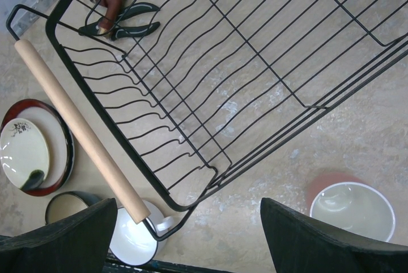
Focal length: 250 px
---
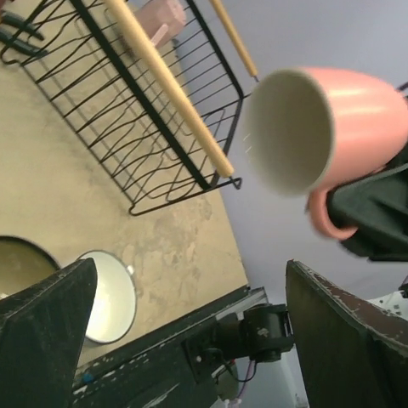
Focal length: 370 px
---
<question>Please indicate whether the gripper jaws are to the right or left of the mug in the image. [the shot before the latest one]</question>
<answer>right</answer>
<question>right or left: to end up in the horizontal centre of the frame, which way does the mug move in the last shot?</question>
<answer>left</answer>
